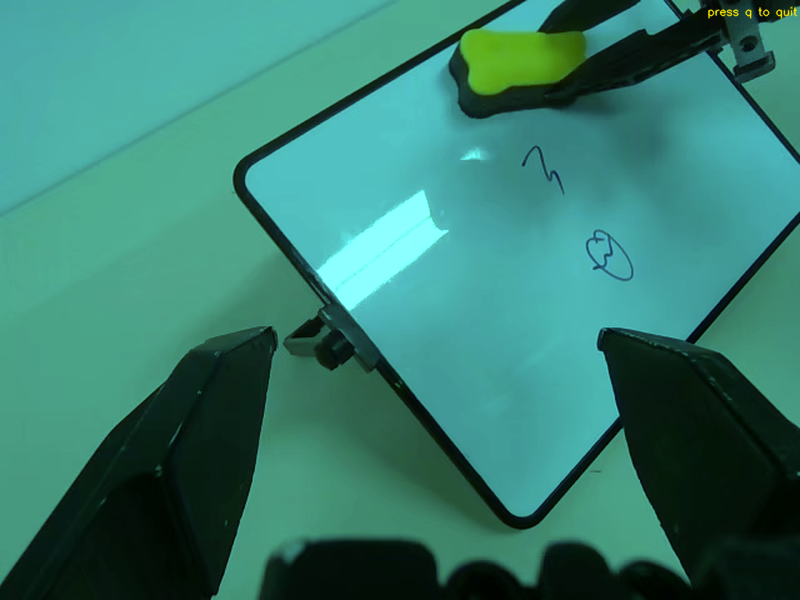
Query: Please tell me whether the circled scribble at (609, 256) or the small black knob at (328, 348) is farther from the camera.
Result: The circled scribble is further away.
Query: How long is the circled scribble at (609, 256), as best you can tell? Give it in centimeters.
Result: Somewhere around 3.0 cm.
